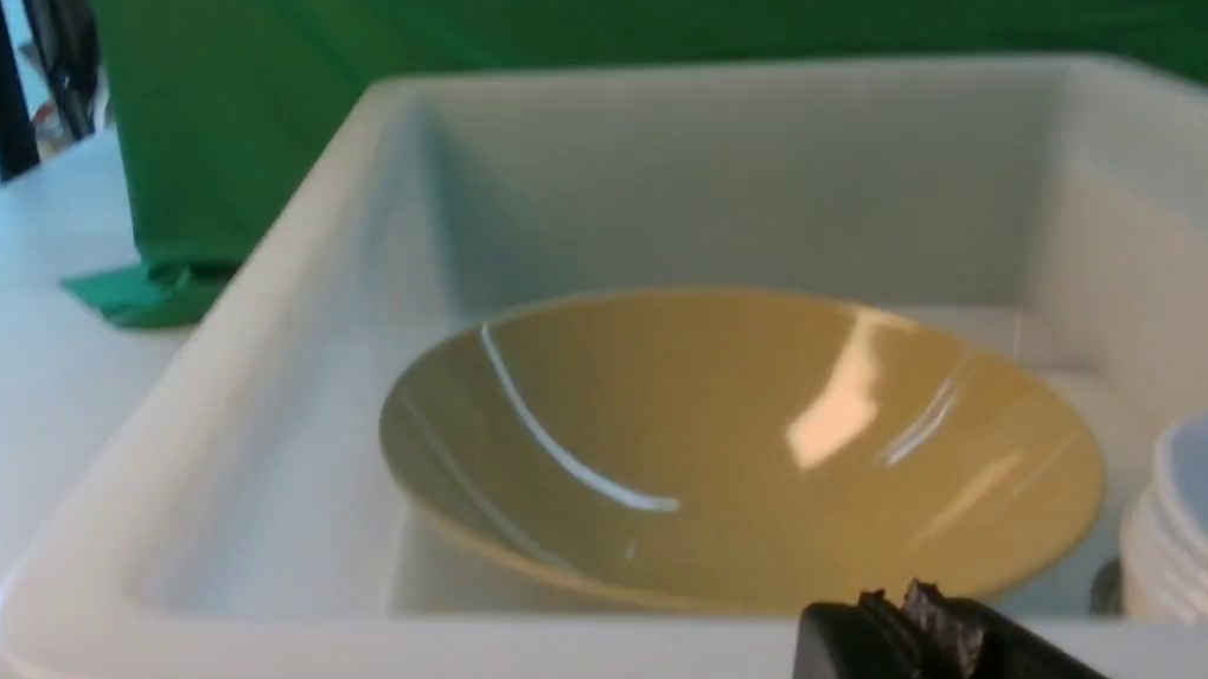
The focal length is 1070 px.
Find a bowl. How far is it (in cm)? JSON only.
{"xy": [743, 443], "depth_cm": 42.4}
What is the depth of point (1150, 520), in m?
0.283
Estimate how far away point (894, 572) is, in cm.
35.5
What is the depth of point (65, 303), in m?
0.684
